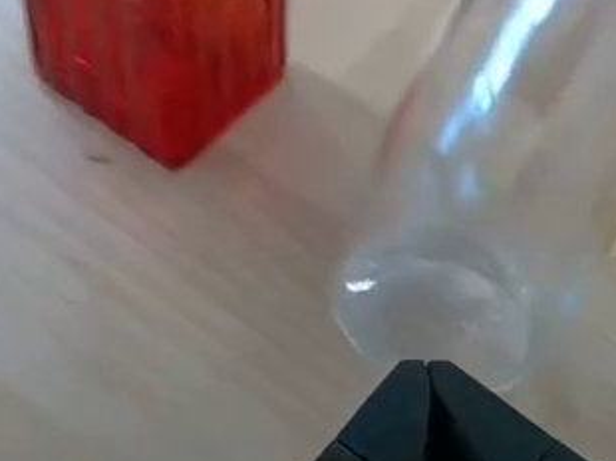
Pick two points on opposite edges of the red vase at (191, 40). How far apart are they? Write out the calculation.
Actual size ~ 6.6 cm
Opposite edges: (32, 40), (283, 40)
Size in the image = 283 - 32 = 251 px
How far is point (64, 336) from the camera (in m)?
0.151
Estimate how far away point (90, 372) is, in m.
0.149
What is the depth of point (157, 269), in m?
0.164
